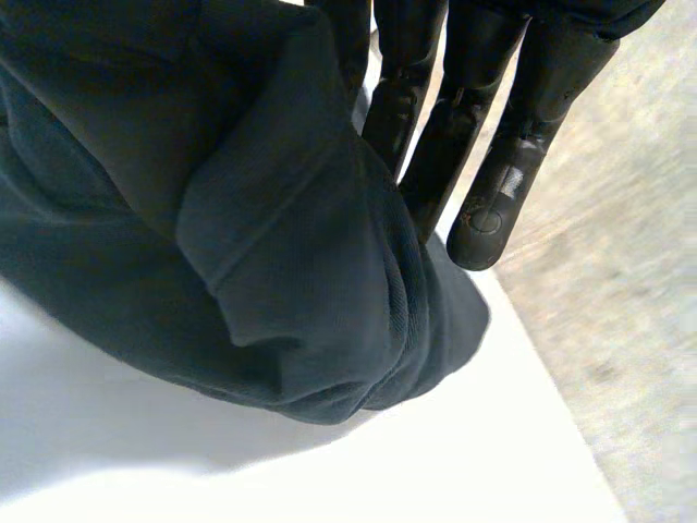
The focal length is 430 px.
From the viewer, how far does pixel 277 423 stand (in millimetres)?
181

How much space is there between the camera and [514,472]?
34.0 cm

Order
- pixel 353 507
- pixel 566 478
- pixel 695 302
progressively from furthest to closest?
pixel 695 302 → pixel 566 478 → pixel 353 507

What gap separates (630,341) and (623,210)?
18.3cm

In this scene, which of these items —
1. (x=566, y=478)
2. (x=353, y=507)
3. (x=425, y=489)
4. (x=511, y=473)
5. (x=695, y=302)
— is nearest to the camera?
(x=353, y=507)

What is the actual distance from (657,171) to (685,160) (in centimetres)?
3.3

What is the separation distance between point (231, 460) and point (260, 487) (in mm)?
16

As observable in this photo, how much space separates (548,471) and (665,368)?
270 millimetres

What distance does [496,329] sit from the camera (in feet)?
1.72

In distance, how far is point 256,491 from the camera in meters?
0.16

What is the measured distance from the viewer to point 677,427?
1.746 feet

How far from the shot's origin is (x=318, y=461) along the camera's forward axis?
188 mm

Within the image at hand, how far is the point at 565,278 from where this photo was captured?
2.080 ft

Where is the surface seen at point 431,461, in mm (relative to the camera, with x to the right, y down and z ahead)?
(52, 122, 255)

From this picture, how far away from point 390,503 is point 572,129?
0.65m

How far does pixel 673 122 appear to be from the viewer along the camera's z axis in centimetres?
58.6

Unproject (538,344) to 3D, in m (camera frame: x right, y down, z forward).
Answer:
(0.291, 0.131, 0.642)

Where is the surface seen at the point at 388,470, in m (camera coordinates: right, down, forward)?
(0.023, 0.110, 0.221)

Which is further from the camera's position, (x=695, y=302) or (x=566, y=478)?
(x=695, y=302)

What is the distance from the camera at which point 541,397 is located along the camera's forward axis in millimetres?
533

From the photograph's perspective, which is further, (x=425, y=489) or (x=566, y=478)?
(x=566, y=478)

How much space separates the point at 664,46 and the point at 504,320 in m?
0.46

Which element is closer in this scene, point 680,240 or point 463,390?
point 463,390
